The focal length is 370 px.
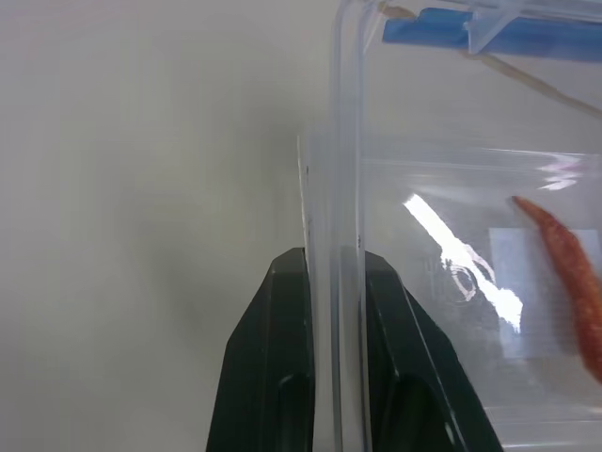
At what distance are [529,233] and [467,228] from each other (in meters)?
0.025

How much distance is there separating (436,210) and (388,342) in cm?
8.3

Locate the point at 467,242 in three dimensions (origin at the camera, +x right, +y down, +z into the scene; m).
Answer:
(0.060, 0.006, 0.134)

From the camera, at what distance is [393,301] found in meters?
0.072

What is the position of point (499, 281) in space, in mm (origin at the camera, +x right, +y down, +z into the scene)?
(72, 19, 133)

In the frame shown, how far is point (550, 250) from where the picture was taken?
0.451 ft

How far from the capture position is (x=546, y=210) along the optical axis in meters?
0.142

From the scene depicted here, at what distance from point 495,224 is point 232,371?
116 mm

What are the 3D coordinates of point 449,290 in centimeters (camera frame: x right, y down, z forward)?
(5.1, 2.2, 12.9)

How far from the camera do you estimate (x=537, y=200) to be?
14.2cm

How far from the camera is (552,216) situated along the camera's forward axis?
5.57 inches

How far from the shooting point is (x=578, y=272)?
0.134 meters

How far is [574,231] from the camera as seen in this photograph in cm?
14.1

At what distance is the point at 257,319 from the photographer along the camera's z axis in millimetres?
69

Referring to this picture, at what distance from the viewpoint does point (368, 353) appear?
0.071 meters
